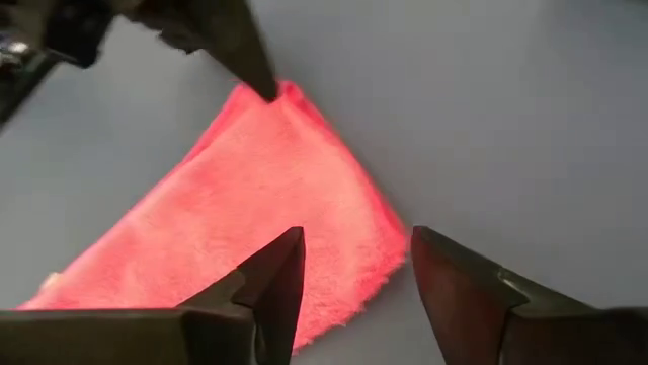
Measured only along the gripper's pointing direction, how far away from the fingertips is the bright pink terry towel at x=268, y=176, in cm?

Approximately 8.9 cm.

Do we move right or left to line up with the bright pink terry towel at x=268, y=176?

That's left.

